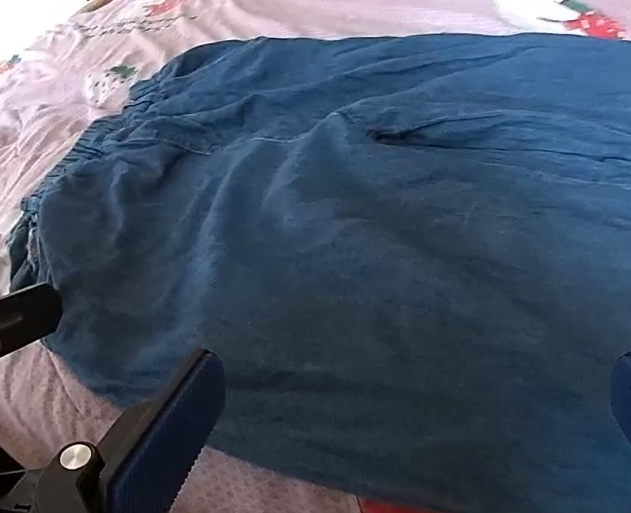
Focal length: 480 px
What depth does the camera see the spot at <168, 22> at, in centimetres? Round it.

56 cm or so.

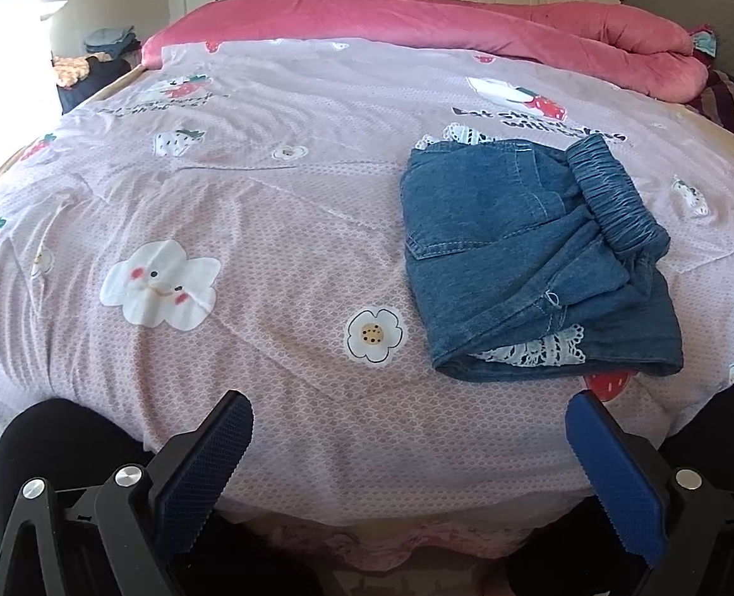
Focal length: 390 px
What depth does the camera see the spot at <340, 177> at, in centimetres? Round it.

33 cm or so.

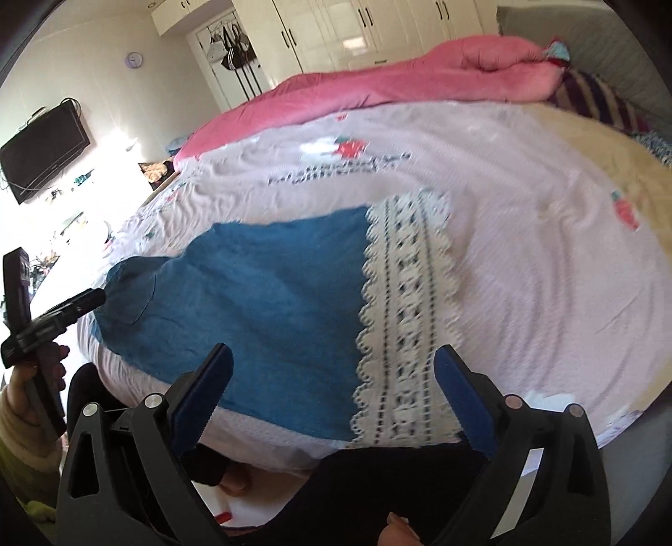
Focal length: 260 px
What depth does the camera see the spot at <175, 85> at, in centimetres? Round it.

194 cm or so.

